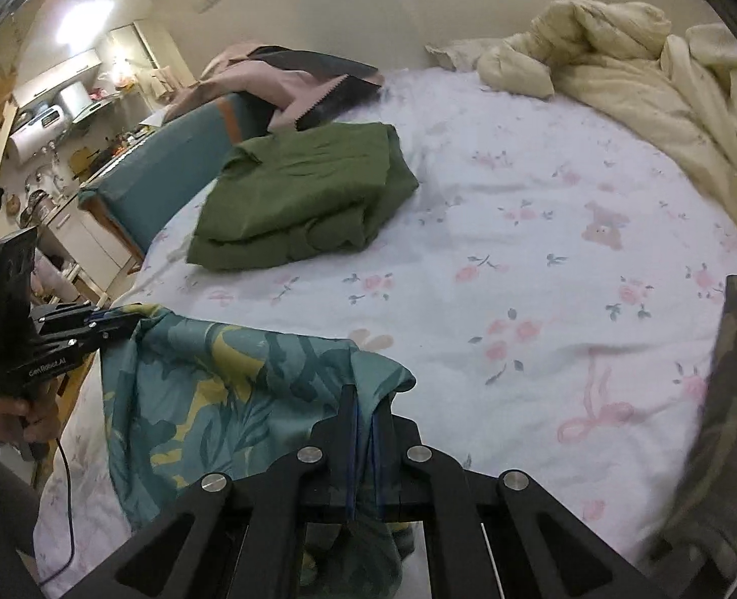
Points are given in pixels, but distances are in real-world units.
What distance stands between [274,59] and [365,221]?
2.878 ft

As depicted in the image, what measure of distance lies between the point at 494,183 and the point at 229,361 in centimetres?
32.1

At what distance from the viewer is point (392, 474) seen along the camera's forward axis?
0.074 m

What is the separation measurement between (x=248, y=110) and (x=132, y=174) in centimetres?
46.7

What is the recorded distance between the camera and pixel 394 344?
0.765 ft

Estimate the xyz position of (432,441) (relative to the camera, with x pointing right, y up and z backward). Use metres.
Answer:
(0.039, -0.086, -0.173)

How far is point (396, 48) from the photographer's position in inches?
41.67

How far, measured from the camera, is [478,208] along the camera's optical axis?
302mm

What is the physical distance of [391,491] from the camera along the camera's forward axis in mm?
69

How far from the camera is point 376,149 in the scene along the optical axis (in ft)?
1.180

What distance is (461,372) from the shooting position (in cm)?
19.6

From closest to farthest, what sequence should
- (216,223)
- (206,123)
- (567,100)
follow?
(216,223) → (567,100) → (206,123)

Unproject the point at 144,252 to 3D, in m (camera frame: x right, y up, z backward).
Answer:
(-0.432, 0.097, -0.483)

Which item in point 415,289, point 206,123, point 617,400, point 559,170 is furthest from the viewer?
point 206,123

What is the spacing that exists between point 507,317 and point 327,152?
0.303m

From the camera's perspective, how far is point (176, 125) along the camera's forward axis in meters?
0.528

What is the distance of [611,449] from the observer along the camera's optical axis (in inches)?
4.73

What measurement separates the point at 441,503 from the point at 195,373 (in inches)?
7.41

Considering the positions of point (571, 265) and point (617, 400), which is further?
point (571, 265)

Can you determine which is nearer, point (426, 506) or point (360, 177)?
point (426, 506)

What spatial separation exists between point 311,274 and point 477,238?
17.3cm

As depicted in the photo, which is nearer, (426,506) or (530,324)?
(426,506)

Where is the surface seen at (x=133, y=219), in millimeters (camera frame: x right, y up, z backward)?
(-435, 155, -442)
